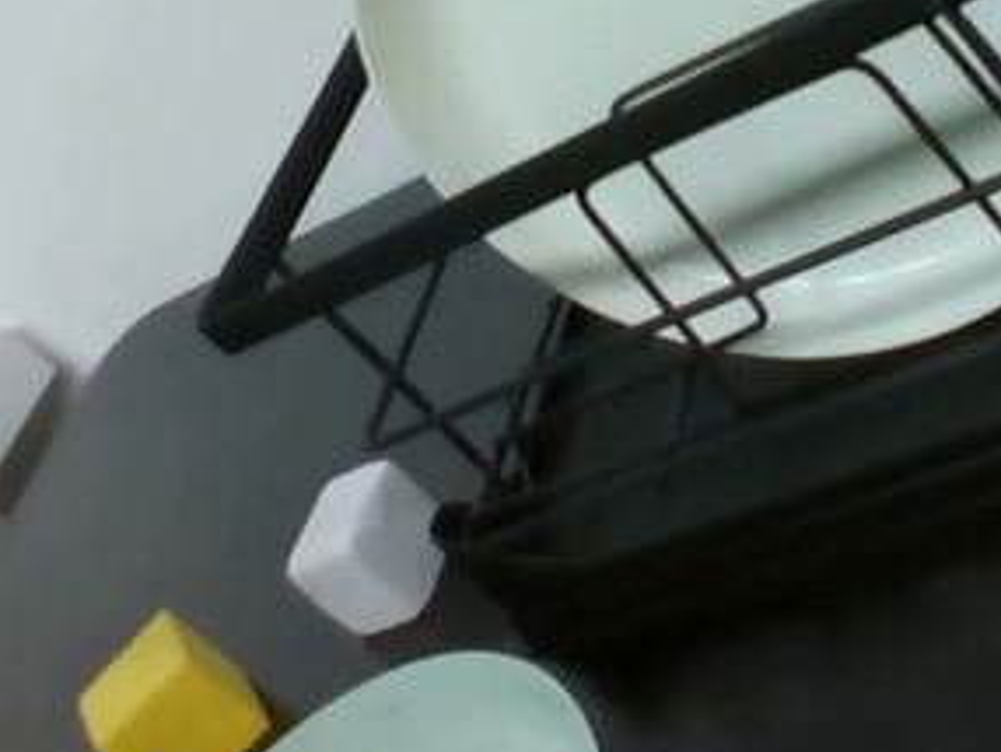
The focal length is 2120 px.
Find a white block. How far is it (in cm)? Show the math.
Pixel: (362, 557)
Edges: (323, 610), (422, 491)
Size in the image = √((422 − 323)² + (610 − 491)²) = 155 px
Actual size ≈ 4.3 cm
Distance = focal length × actual size ÷ size in the image = 2120 × 4.3 ÷ 155 = 58.8 cm
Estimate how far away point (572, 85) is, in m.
0.517
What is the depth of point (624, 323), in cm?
54.9
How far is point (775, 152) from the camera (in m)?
0.507
